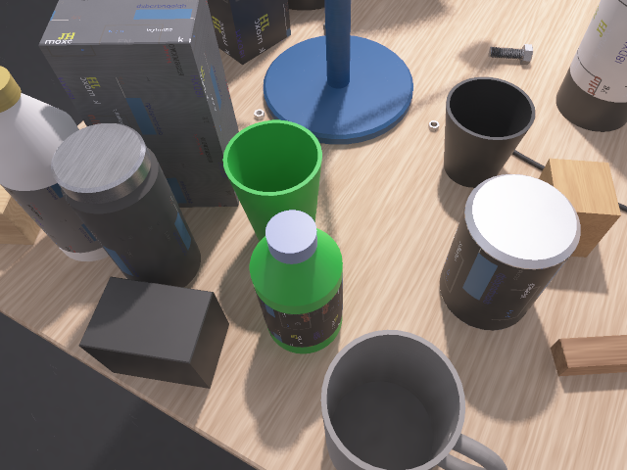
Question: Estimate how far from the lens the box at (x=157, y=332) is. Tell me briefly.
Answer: It's roughly 34.1 cm from the lens.

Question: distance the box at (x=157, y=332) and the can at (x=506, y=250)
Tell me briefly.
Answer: The distance is about 23.1 cm.

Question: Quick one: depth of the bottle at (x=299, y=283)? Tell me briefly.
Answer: That's 30.8 cm.

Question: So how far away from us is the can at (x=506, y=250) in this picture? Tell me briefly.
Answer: I'd estimate 30.4 cm.

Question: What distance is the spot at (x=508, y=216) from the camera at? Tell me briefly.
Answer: Roughly 31.7 cm from the viewpoint.

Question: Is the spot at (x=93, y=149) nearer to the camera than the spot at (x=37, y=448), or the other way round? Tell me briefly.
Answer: the spot at (x=93, y=149)

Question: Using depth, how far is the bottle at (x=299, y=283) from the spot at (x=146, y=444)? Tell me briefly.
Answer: Estimated: 90.2 cm.

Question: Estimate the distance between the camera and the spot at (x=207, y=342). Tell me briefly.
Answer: Its depth is about 35.7 cm.

